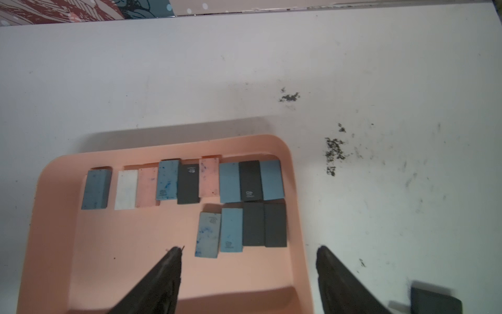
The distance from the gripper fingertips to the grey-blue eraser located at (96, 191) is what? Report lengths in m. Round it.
~0.22 m
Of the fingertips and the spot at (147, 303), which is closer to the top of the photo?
the fingertips
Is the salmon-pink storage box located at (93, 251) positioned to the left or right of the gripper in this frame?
left
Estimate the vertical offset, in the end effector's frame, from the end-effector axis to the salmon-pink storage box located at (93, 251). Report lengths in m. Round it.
0.10 m down
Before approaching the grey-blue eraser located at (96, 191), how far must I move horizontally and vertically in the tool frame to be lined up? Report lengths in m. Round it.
0.19 m left and 0.04 m down
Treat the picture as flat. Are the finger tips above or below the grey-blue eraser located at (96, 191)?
below
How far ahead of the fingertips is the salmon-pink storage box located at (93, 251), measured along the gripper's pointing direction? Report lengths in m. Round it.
~0.07 m
